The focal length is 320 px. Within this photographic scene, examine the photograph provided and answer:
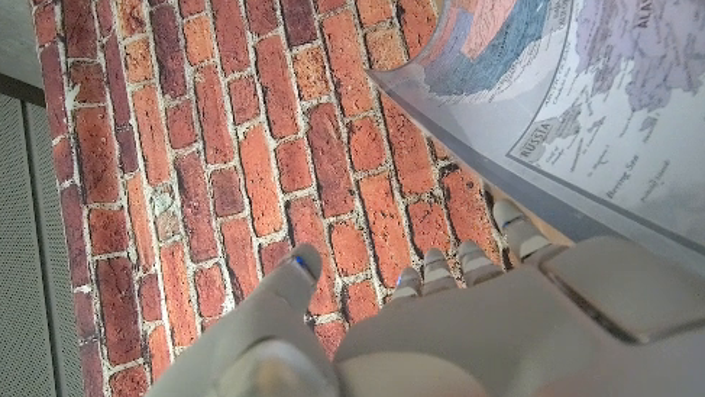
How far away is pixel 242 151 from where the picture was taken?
620 mm

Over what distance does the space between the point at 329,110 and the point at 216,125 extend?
22.2 cm

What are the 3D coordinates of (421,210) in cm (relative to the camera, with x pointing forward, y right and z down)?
(52.3, 11.7, 1.9)

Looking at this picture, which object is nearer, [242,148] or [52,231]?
[242,148]

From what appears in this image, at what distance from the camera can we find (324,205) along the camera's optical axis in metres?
0.566

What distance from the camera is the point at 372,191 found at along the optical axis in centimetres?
54.7

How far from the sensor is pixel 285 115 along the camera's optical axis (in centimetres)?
60.4

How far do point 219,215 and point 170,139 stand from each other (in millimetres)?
176

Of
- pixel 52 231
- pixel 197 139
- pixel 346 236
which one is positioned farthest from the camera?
pixel 52 231

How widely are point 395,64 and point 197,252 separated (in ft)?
1.565

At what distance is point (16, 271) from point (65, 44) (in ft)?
2.623

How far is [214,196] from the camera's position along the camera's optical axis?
0.627 meters

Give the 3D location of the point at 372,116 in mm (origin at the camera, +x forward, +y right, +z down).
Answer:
(562, 38, -130)

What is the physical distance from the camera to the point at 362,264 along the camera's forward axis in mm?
538

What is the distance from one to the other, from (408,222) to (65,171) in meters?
0.686

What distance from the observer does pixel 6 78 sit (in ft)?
3.955

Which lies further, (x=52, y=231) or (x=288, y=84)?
(x=52, y=231)

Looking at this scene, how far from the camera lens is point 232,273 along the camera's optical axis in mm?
601

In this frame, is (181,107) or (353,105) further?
(181,107)

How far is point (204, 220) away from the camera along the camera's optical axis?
2.058 ft

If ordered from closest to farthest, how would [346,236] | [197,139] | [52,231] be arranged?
1. [346,236]
2. [197,139]
3. [52,231]

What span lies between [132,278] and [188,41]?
442mm

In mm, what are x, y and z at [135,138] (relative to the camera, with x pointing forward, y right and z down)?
(699, -430, -109)
